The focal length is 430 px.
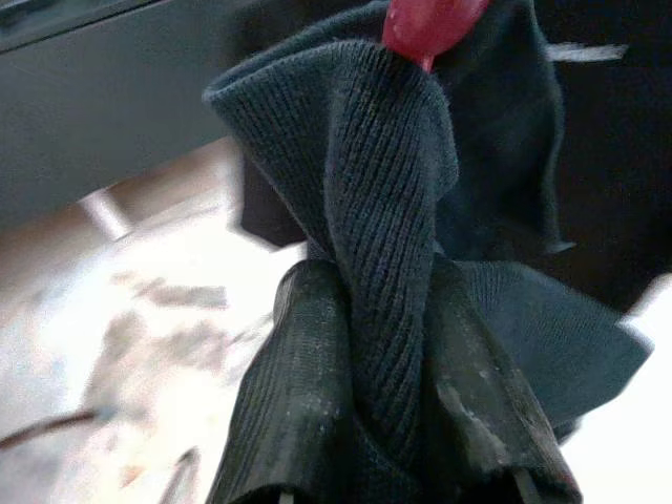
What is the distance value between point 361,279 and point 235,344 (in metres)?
0.92

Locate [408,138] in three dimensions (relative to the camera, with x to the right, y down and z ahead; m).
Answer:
(0.010, -0.017, 0.065)

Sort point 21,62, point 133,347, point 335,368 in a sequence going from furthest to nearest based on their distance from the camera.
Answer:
point 133,347
point 21,62
point 335,368

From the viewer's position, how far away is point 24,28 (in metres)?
0.79

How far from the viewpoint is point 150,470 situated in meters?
0.79

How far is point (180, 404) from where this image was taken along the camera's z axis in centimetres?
86.0

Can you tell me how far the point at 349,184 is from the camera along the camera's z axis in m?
0.07

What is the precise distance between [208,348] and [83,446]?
0.30m

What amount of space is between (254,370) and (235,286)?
3.274 feet

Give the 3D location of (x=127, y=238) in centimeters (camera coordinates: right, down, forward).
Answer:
(-60.0, -3.4, 118.2)

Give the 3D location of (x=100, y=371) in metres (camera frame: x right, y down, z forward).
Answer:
(-0.534, 0.266, 0.931)

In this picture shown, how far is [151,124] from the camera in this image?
0.94m

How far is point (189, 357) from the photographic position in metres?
0.92

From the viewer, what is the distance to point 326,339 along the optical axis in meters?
0.06

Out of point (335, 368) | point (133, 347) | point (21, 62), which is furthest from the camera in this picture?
point (133, 347)

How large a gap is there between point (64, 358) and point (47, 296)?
218mm

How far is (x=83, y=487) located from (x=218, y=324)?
0.39 m

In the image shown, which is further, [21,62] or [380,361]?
[21,62]

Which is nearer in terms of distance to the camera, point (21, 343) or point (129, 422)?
point (129, 422)

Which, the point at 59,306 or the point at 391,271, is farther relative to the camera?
the point at 59,306

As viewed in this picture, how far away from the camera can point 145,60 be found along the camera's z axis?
861mm

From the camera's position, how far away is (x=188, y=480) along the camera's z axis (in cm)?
77.1
